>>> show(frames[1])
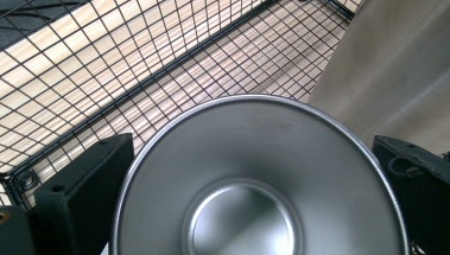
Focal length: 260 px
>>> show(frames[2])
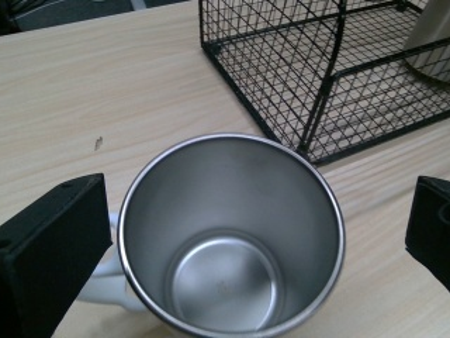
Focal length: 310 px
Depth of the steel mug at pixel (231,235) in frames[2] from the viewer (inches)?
Roughly 8.1 inches
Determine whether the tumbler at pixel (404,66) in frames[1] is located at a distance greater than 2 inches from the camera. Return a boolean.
True
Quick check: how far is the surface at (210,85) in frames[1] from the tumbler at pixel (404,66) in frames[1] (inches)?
Roughly 5.9 inches
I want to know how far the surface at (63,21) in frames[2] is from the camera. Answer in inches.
Roughly 61.1 inches
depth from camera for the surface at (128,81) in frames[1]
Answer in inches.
Roughly 8.8 inches
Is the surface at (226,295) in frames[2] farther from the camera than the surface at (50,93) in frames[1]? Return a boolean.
False
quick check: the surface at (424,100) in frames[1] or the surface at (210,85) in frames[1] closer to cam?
The surface at (424,100) in frames[1]
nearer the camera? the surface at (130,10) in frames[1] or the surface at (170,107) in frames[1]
The surface at (170,107) in frames[1]
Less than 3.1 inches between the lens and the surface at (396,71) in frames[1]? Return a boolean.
False
